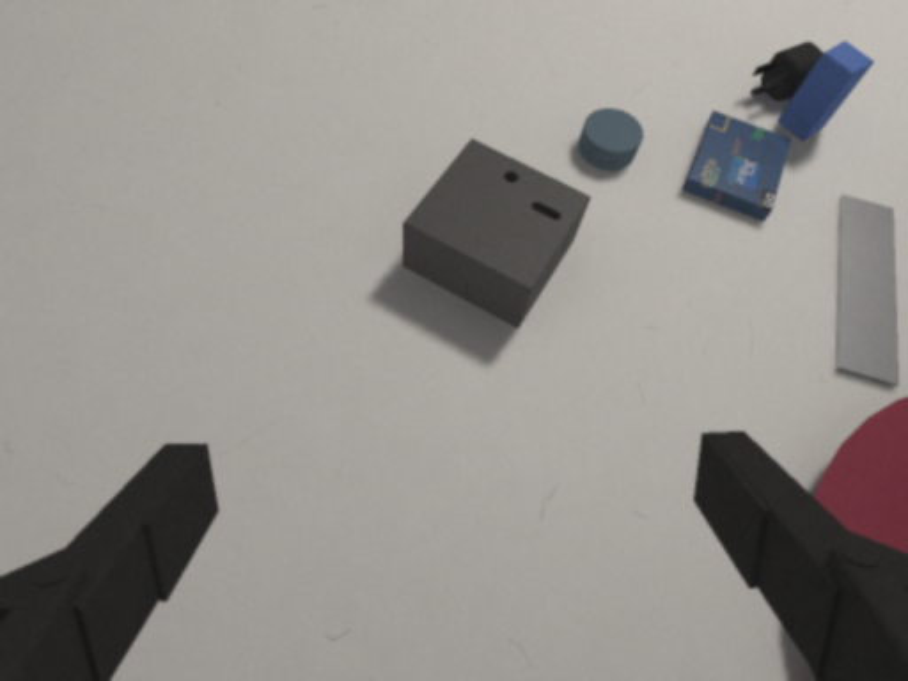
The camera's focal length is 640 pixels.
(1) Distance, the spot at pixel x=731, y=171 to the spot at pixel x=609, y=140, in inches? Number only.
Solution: 2.9
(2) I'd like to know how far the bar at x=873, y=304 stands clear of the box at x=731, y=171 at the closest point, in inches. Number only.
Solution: 1.5
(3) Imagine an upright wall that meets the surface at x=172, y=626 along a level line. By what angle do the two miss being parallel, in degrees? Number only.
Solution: 90
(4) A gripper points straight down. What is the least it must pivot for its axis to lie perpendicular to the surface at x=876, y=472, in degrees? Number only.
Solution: 9
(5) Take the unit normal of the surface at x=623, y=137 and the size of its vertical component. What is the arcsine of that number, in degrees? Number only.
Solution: 90
